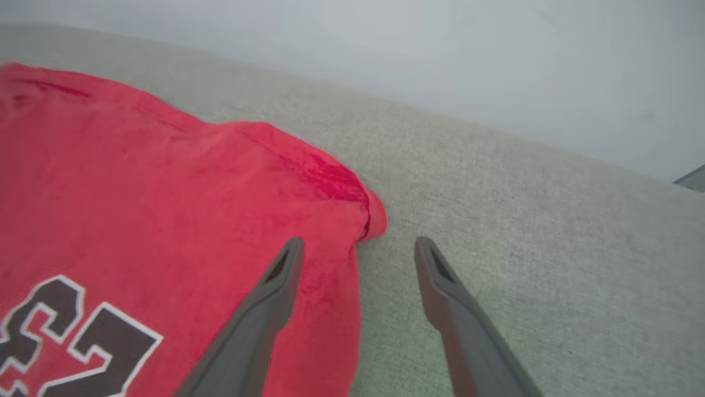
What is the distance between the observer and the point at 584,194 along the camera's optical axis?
218mm

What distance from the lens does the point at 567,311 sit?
0.17 m

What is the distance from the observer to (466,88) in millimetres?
343

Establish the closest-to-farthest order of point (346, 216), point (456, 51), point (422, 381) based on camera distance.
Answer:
point (422, 381) < point (346, 216) < point (456, 51)

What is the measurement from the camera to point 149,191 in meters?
0.19

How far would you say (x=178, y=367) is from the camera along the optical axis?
140 millimetres

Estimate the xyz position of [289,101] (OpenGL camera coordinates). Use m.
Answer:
(-0.058, 0.090, -0.257)

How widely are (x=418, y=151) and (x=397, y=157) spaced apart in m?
0.02

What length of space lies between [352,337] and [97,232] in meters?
0.18

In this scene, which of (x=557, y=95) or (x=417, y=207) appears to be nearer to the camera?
(x=417, y=207)

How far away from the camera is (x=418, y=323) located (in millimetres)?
161

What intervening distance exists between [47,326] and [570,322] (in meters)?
0.31

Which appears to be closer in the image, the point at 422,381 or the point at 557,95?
the point at 422,381

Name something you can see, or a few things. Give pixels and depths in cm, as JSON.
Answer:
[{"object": "pale wall", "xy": [440, 54], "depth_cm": 31.8}]

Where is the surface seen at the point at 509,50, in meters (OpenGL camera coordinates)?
(0.168, 0.156, -0.286)

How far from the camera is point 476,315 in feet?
0.24

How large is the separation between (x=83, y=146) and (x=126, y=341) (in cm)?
16.0

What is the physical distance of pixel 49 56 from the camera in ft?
0.98
